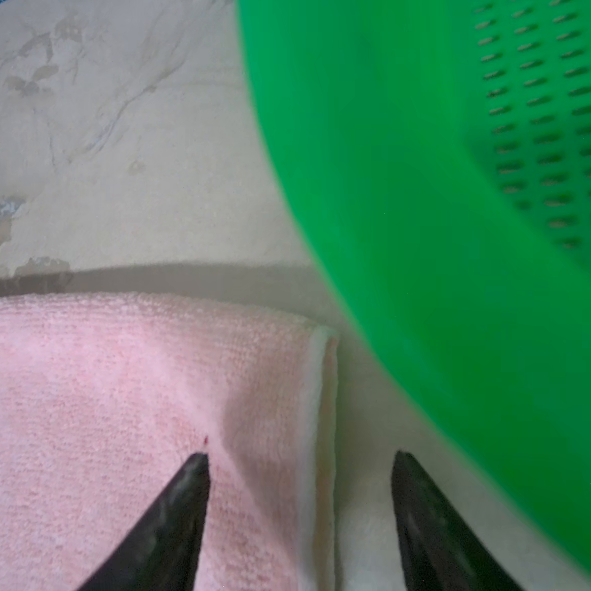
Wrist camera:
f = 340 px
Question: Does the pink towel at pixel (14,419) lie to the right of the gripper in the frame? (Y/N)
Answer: N

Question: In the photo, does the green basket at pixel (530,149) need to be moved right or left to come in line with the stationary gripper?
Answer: Left

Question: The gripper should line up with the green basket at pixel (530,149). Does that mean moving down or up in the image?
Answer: Up

